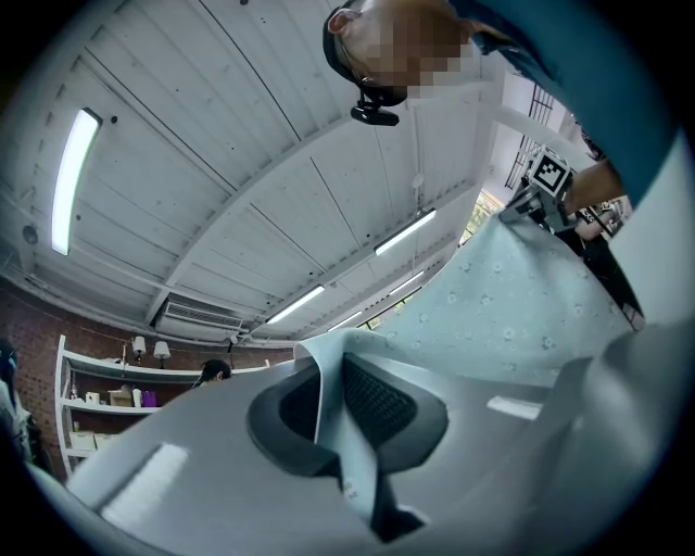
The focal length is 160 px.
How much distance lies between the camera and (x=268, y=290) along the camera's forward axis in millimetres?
2545

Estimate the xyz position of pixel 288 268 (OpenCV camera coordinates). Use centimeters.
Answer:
(-80.5, -10.5, 238.1)

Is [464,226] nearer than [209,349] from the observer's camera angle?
No

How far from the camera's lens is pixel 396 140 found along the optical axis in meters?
1.507

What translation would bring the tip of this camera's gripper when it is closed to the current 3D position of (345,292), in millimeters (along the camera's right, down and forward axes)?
(83, 365, 3902)

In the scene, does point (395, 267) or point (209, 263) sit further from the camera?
point (395, 267)

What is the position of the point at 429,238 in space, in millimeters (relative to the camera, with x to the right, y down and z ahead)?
(2207, -947, 3799)

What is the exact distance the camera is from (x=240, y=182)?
1202 mm

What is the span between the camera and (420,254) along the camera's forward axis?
14.045 ft

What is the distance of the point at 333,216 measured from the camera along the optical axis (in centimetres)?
202.7

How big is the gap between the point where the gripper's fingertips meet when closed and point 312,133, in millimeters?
1660

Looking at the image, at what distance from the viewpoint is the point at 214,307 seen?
2.090 m

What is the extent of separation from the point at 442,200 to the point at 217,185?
11.073ft

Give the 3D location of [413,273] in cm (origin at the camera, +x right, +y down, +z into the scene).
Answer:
(202.8, -7.5, 445.4)

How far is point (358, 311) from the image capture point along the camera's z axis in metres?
4.798

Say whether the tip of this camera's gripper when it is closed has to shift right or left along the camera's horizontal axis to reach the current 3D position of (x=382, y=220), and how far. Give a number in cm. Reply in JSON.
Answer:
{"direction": "right", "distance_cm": 64.7}

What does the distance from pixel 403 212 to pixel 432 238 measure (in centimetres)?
187.2

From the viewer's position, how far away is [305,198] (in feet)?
5.426

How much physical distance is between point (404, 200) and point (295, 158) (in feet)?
6.142

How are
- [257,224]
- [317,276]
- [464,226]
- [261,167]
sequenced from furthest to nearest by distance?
[464,226] → [317,276] → [257,224] → [261,167]

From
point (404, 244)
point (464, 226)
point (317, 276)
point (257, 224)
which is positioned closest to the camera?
point (257, 224)

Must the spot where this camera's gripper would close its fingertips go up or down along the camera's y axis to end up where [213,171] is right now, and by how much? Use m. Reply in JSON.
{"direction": "up", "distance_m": 0.920}

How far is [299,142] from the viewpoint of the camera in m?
1.148

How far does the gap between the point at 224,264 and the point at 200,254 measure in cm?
31.7

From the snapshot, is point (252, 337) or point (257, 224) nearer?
point (257, 224)

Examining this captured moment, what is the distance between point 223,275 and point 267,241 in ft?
2.514

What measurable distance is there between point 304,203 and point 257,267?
3.506ft
